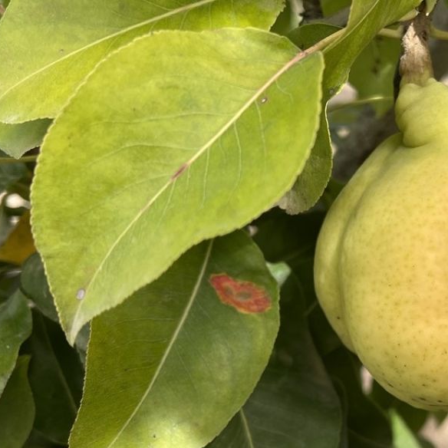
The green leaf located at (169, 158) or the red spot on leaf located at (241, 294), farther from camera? The red spot on leaf is more distant.
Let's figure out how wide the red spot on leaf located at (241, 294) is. Maybe 0.7 cm.
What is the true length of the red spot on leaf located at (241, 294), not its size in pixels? Approximately 1.7 cm.
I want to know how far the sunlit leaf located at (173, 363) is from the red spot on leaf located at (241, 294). 2.5 cm or so.
